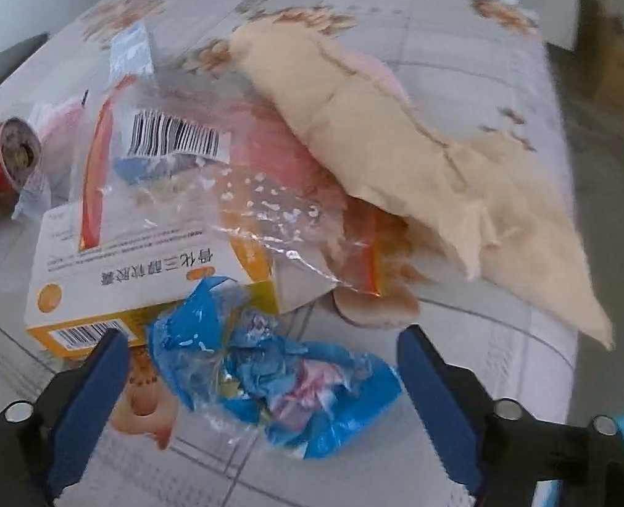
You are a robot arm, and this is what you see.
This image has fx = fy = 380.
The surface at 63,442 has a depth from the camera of six centimetres.
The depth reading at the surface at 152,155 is fifteen centimetres.
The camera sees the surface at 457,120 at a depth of twenty-four centimetres.
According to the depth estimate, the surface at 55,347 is sixteen centimetres from the camera.
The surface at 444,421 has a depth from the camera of eight centimetres.
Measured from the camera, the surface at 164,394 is sixteen centimetres away.
